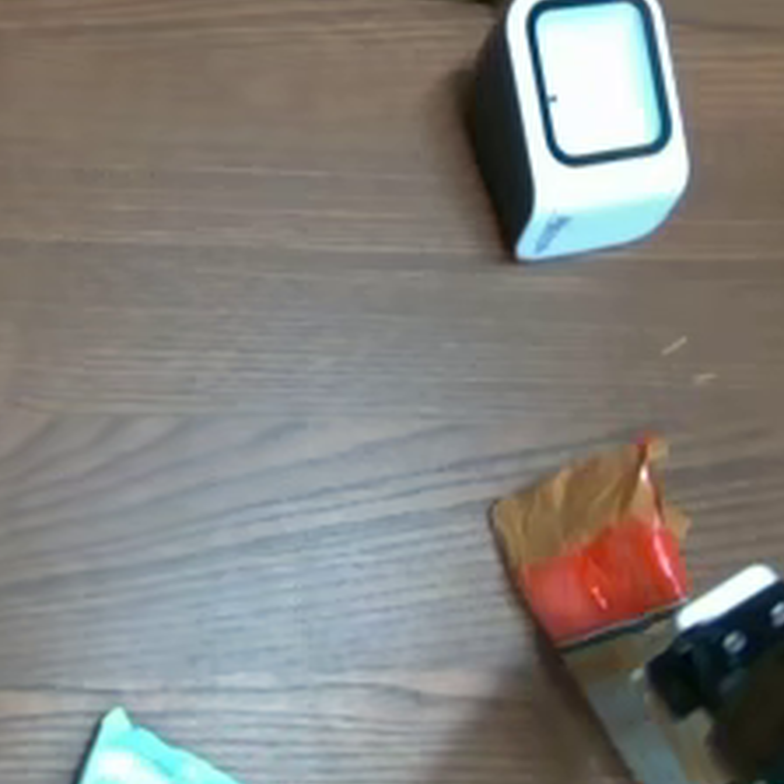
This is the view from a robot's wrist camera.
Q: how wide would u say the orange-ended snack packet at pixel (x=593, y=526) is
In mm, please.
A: 86
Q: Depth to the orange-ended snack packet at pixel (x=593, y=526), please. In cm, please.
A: 51.8
